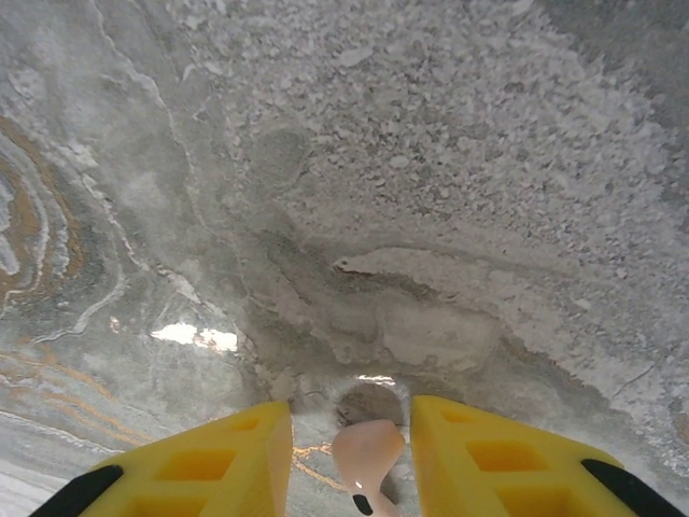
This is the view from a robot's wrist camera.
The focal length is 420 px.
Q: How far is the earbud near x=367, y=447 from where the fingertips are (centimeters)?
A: 0.7 centimeters
